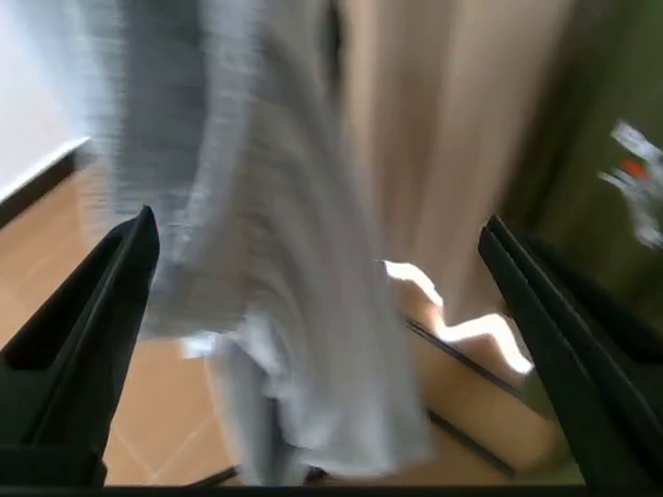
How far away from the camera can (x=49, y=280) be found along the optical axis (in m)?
1.32

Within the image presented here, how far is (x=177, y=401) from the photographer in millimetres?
1091

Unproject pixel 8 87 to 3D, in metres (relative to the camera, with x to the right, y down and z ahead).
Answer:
(-1.006, -0.505, 1.294)

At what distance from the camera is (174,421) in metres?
1.06

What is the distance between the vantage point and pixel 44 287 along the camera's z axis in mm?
1306

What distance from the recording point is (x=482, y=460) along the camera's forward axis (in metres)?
0.98

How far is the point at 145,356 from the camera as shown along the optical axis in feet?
3.81

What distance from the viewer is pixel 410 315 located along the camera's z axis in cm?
116.8

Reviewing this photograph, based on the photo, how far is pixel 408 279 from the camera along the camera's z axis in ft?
3.97

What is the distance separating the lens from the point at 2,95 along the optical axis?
50.81 inches
